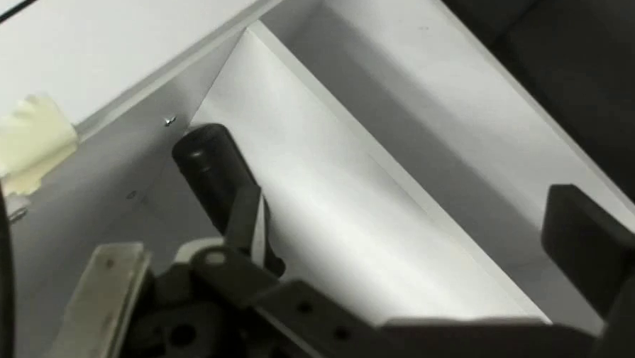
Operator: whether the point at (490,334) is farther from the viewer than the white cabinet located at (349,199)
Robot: Nope.
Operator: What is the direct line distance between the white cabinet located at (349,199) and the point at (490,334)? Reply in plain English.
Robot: roughly 18.6 cm
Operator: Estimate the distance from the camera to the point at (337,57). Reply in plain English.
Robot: I'd estimate 36.4 cm.
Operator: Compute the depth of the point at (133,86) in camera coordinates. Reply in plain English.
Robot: Looks like 19.4 cm.
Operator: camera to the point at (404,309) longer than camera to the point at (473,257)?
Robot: Yep.
